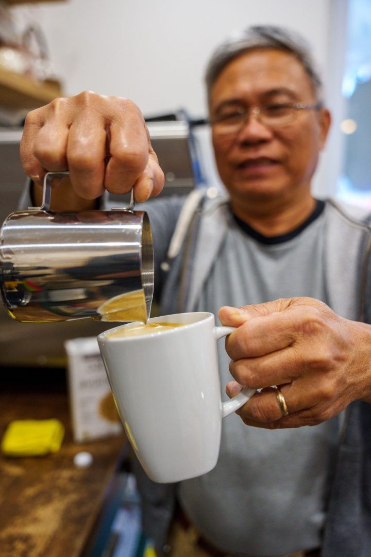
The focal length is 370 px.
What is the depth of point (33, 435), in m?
0.69
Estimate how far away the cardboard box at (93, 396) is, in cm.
72.7
